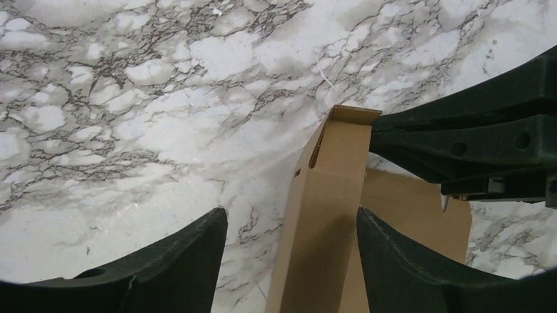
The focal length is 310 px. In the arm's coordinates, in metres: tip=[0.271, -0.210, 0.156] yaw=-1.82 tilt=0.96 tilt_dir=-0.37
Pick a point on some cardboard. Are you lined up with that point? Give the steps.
Cardboard: pixel (316, 307)
Where the gripper would land if lowered straight down: (269, 206)
Error right in the image ≈ 0.014 m
Error up in the image ≈ -0.048 m
Image right, in the arm's axes = (cos(yaw), sin(yaw)) = (cos(-1.82), sin(-1.82)) = (-0.247, -0.969)
Image up, in the arm's axes = (-sin(yaw), cos(yaw)) = (0.969, -0.247)
Move = error right * image right + error up * image up = 0.014 * (-0.247, -0.969) + (-0.048) * (0.969, -0.247) = (-0.050, -0.002) m
New position = tip + move = (0.271, -0.210) + (-0.050, -0.002) = (0.221, -0.212) m
Distance to move = sqrt((-0.050)^2 + (-0.002)^2) = 0.050 m
Lined up (within 0.02 m)? 0.050 >= 0.02, so no
